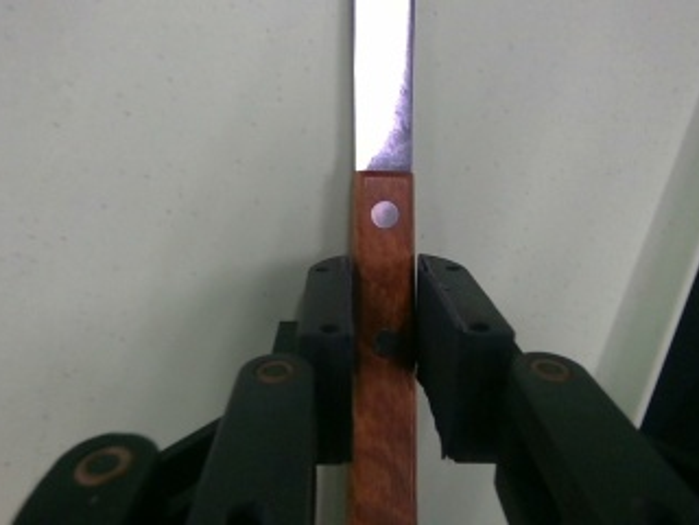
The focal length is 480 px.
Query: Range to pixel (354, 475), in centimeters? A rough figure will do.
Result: 9 cm
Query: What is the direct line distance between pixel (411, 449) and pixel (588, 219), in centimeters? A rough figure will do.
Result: 9 cm
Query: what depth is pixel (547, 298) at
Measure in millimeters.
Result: 141 mm
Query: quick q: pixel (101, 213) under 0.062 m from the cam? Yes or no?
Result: No
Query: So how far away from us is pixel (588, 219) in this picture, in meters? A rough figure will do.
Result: 0.15 m
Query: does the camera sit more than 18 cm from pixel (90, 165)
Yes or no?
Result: No
